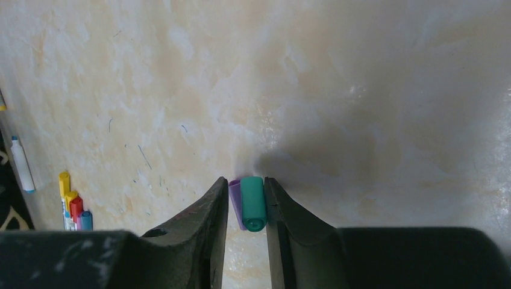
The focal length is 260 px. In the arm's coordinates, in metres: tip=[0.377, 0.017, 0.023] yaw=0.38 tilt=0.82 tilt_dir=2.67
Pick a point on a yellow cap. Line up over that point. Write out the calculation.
Yellow cap: pixel (64, 183)
Spot straight below the gripper: (248, 182)
Offset right in the image ≈ -0.315 m
Offset up in the image ≈ -0.088 m
Image right, in the arm's axes = (cos(yaw), sin(yaw)) = (cos(0.38), sin(0.38)) = (0.929, 0.371)
Image up, in the arm's axes = (-sin(yaw), cos(yaw)) = (-0.371, 0.929)
Move = offset right × image right + offset up × image up = -0.315 × (0.929, 0.371) + (-0.088) × (-0.371, 0.929) = (-0.260, -0.199) m
Target = tip + move = (0.377, 0.017) + (-0.260, -0.199) = (0.117, -0.182) m
Length of the move = √((-0.260)² + (-0.199)²) = 0.327 m
Lined up before the move (within 0.02 m)? 0.327 ≥ 0.02, so no
